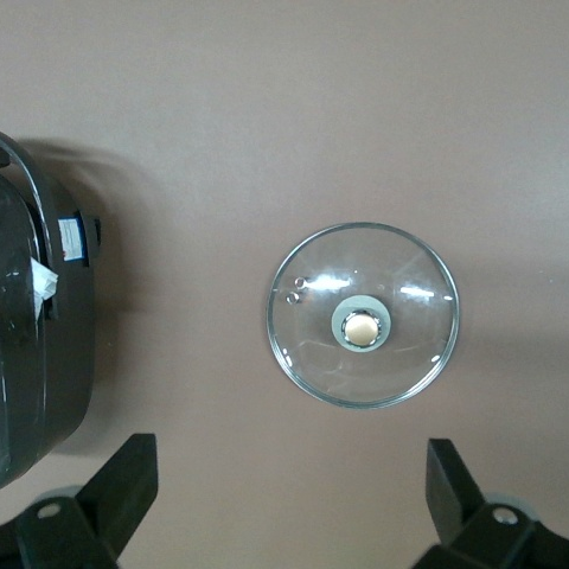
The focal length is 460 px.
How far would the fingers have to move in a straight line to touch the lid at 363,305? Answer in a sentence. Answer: Measured from the fingertips, the lid at 363,305 is 39.2 centimeters away.
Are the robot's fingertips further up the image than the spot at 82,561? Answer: Yes.
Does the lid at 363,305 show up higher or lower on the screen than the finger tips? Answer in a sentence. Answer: In the photo, the lid at 363,305 appears higher than the finger tips.
